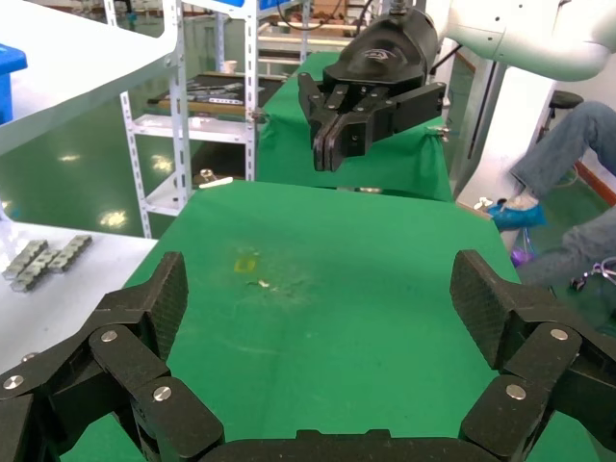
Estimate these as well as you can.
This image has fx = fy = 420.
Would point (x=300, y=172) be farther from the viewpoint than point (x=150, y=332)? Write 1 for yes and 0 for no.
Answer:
1
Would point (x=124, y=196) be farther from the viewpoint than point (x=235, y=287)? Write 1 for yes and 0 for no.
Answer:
1
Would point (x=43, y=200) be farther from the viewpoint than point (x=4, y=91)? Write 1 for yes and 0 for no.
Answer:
1
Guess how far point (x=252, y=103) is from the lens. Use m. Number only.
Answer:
1.30
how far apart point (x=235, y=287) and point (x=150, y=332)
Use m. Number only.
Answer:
0.48
